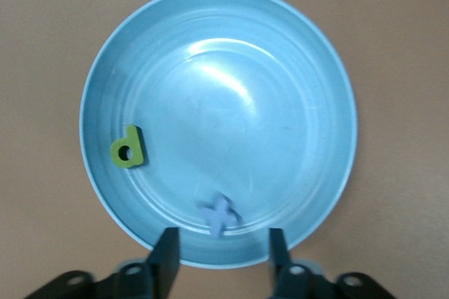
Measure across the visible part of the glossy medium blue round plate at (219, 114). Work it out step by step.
True size ≈ 19.8 cm
Edges: (80, 126), (356, 126)
Size in pixels = 356 - 80 = 276 px
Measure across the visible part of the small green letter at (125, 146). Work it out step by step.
True size ≈ 2.3 cm
Edges: (110, 149), (140, 144)
Size in pixels = √((140 - 110)² + (149 - 144)²) = 30 px
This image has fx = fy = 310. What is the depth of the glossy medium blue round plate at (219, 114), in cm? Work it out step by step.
Depth = focal length × true size / size in pixels = 310 × 19.8 / 276 = 22.2 cm
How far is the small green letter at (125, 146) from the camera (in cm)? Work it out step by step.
Depth = focal length × true size / size in pixels = 310 × 2.3 / 30 = 23.8 cm
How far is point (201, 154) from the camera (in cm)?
24.0
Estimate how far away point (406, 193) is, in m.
0.224
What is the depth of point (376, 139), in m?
0.224
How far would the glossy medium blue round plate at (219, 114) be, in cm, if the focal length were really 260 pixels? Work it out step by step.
Depth = focal length × true size / size in pixels = 260 × 19.8 / 276 = 18.7 cm
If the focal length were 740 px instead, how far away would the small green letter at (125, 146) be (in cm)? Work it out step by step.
Depth = focal length × true size / size in pixels = 740 × 2.3 / 30 = 56.7 cm
